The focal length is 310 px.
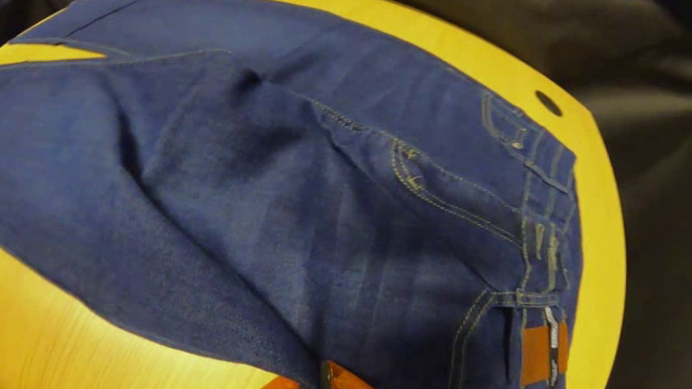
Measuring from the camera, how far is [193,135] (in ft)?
0.537

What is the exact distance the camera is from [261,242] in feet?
0.481

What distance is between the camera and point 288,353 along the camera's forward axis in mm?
118

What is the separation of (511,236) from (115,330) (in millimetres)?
237

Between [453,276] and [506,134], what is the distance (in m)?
0.161

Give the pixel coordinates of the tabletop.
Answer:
(37, 350)

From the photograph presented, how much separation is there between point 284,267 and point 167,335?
0.070m

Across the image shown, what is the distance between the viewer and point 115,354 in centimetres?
10.3

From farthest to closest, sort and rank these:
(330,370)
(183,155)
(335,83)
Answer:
1. (335,83)
2. (183,155)
3. (330,370)

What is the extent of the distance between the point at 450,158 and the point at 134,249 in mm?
202

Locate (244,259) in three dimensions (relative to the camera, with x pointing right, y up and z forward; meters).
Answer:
(-0.049, -0.035, 0.141)

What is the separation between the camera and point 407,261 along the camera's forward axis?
154 mm

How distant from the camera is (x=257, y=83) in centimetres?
20.4

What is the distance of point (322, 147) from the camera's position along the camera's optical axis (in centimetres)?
18.5

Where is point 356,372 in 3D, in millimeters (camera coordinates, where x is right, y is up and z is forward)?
(7, -93, 122)

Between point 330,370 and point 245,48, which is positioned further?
point 245,48

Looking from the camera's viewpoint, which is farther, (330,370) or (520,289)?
(520,289)

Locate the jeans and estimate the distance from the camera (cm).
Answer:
(276, 206), 15.8 cm

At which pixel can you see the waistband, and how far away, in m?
(543, 274), 0.169 m

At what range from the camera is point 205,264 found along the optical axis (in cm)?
13.4
